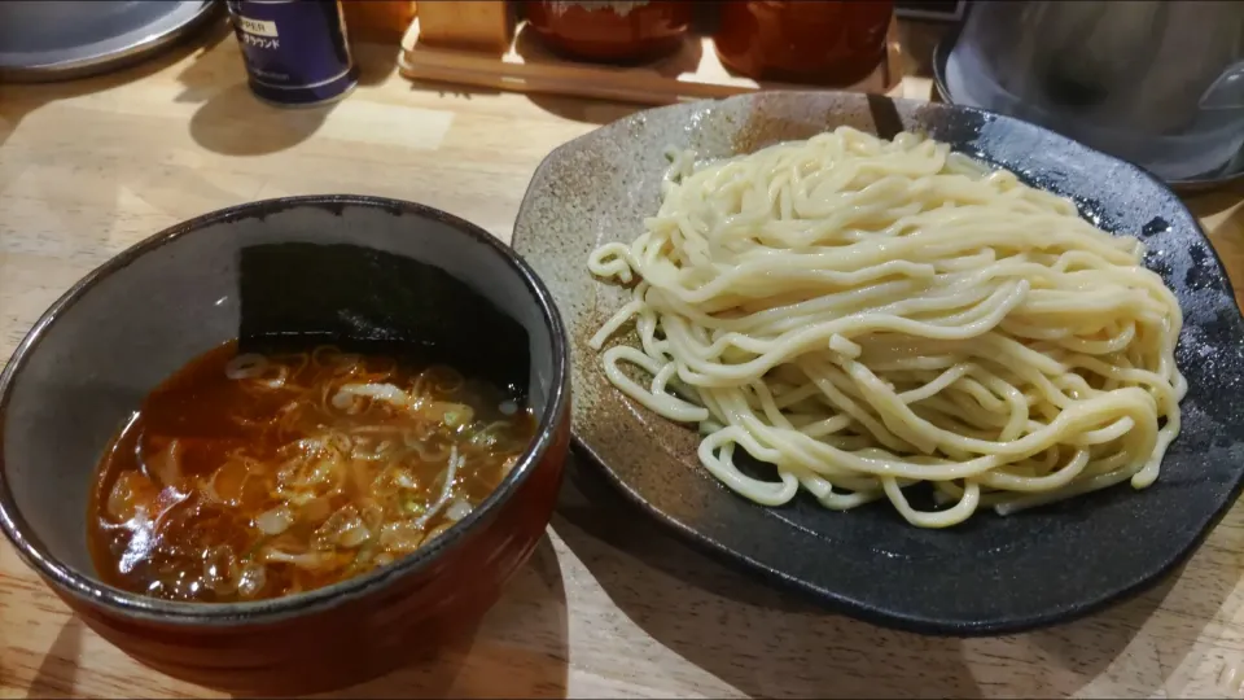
How far is the sheet of nori seaweed from me, looking through this camera? Tell me briefly.
The sheet of nori seaweed has a depth from the camera of 342 millimetres.
